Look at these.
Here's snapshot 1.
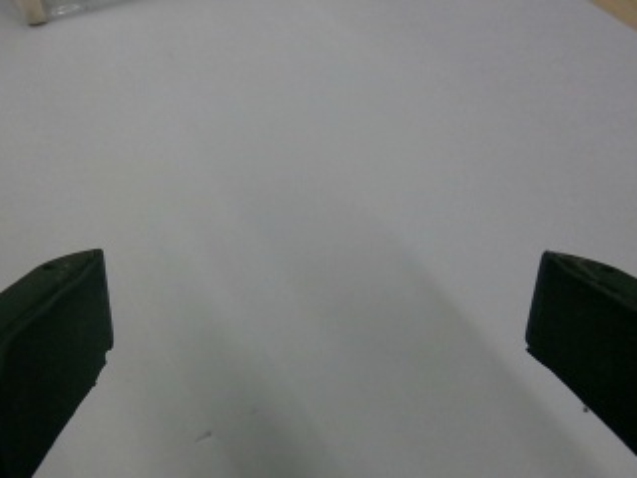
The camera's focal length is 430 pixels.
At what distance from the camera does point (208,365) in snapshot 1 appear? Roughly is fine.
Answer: 0.16m.
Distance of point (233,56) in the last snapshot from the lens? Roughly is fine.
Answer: 0.25m.
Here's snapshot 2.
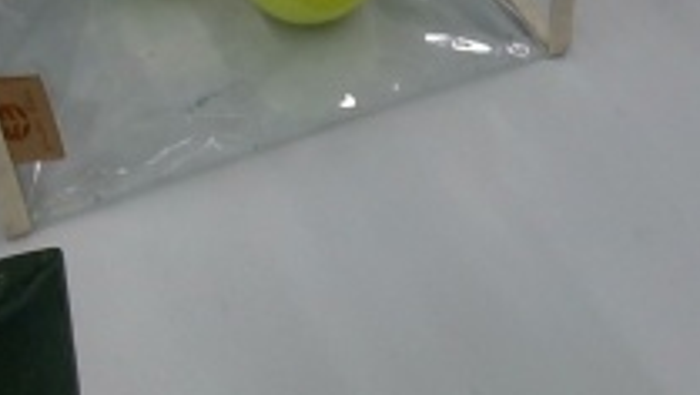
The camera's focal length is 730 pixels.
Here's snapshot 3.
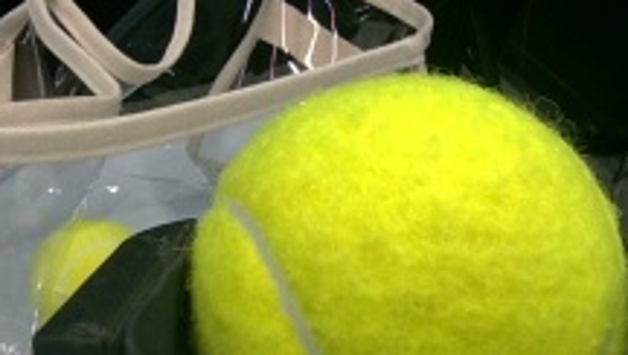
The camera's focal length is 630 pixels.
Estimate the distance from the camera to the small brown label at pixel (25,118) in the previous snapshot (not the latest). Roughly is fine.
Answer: 0.24m.
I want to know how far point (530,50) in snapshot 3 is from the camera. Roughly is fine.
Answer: 1.64m.
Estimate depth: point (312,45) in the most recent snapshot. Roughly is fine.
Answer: 0.37m.
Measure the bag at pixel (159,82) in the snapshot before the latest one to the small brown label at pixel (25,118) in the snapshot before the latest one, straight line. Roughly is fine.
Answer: 0.08m.
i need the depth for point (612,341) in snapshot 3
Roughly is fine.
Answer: 0.08m.
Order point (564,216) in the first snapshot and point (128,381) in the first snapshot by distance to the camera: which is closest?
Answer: Point (128,381) in the first snapshot.
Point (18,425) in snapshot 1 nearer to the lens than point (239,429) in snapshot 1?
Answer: Yes.
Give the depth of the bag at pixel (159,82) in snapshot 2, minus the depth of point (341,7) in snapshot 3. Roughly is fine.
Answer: -0.06m.
